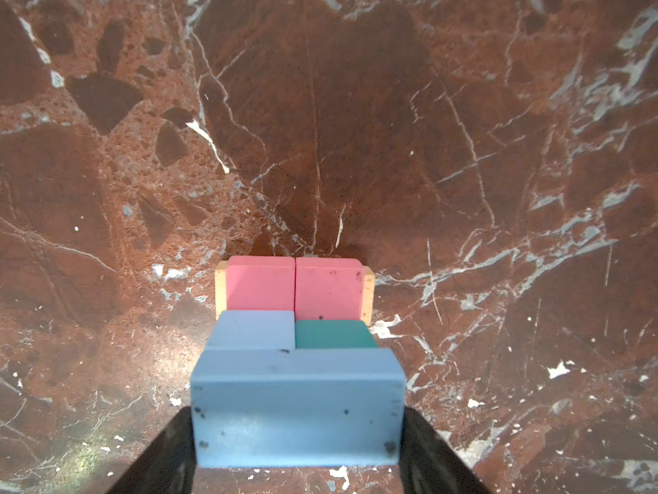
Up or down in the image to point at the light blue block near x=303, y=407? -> Shift up, then it points at the light blue block near x=303, y=407.
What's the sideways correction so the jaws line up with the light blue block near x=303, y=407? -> From here, 0.4 cm right.
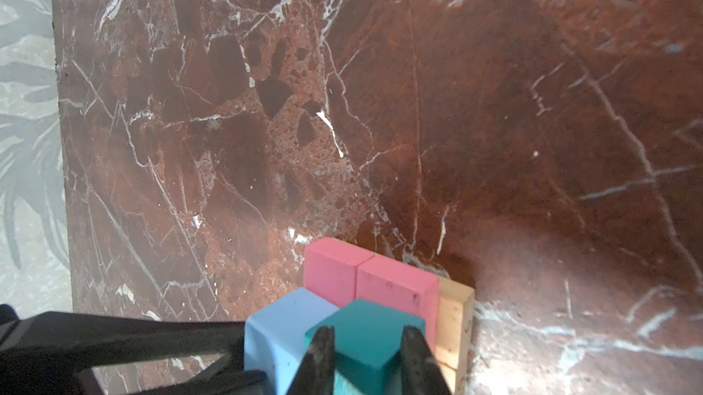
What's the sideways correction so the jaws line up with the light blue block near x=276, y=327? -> From here, 3.0 cm left.
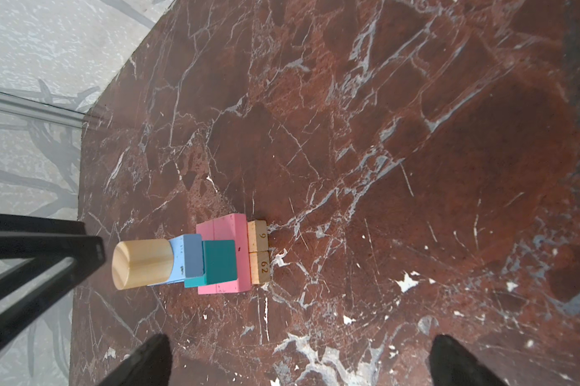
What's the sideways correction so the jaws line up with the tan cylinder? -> From here, 10.1 cm left.
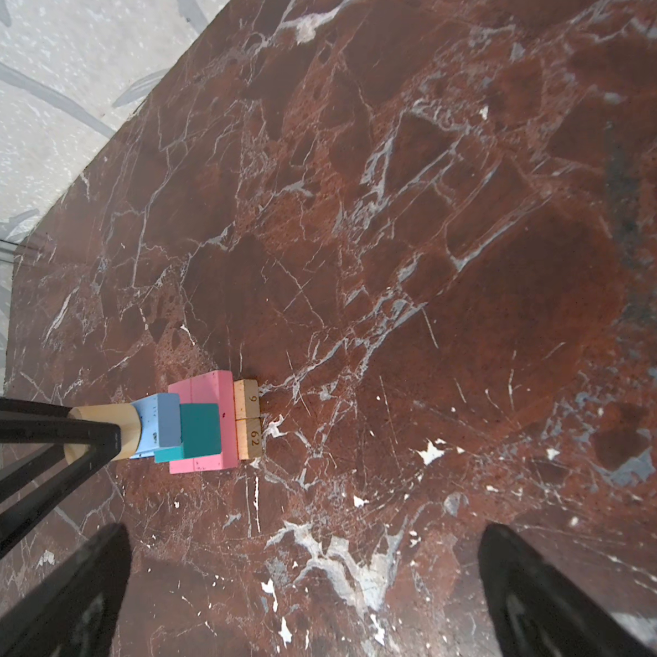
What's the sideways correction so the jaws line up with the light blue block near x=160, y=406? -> From here, 7.7 cm left.
